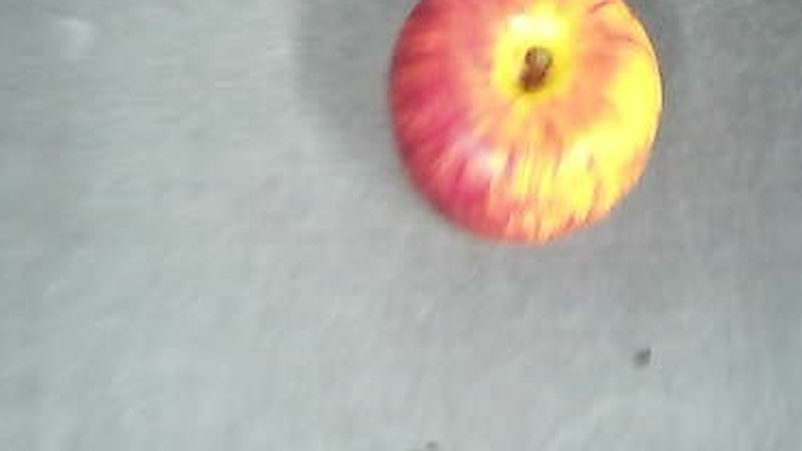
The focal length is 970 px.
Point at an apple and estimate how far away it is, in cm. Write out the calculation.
Position in the image: (527, 102)
Edges: (390, 98), (661, 98)
Apparent span = 661 - 390 = 271 px
Real span ≈ 6.9 cm
Depth = focal length * real span / apparent span = 970 * 6.9 / 271 = 24.7 cm
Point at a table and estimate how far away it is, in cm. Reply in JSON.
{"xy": [24, 321], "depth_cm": 30.9}
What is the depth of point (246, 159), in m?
0.310
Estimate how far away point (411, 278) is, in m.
0.302
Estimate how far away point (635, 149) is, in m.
0.244
